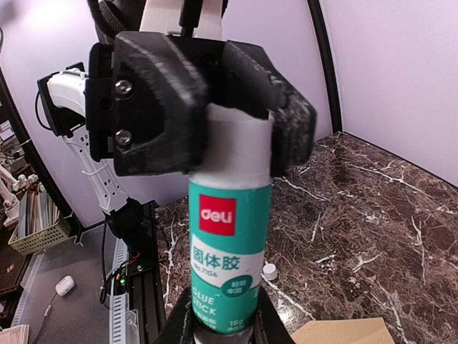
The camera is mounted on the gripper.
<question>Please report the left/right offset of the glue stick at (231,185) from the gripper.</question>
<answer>2 mm right.</answer>
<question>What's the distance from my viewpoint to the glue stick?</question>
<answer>58 mm.</answer>
